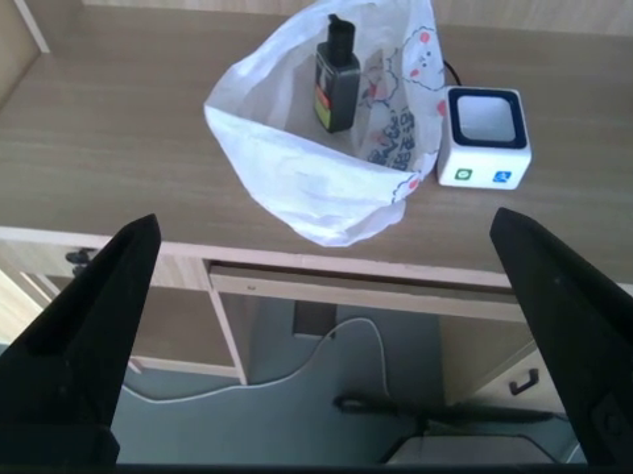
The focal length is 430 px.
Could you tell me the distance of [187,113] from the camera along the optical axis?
600 mm

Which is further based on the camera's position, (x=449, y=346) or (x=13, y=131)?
(x=449, y=346)

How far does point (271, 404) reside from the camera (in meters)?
1.058

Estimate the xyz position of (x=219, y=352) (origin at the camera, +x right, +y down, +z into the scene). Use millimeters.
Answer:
(-231, 273, 1015)

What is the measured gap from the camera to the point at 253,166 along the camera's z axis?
0.440 meters

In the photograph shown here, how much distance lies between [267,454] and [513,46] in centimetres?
95.7

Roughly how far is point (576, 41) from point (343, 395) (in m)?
0.862

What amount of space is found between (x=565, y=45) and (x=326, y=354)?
32.51 inches

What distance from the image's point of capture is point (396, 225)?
50.9cm

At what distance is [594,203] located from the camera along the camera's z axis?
55.1 centimetres

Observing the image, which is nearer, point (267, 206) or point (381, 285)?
point (267, 206)

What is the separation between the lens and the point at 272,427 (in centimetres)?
103.0

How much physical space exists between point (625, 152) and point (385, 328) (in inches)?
28.44

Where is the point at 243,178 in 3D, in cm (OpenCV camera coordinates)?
(-7.7, -6.0, 45.1)

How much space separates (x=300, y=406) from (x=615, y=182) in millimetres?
801

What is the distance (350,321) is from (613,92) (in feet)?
2.501

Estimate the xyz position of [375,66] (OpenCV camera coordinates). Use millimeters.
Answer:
(80, -238, 624)

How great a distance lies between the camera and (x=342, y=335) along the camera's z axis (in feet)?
3.855

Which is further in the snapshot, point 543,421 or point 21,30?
point 543,421

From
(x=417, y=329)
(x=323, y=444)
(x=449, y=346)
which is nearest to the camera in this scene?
(x=323, y=444)

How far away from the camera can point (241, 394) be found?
1.068 metres

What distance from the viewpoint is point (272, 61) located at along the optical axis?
52.9cm

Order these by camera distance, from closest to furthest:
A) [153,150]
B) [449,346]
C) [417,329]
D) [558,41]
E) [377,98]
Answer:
[153,150]
[377,98]
[558,41]
[449,346]
[417,329]
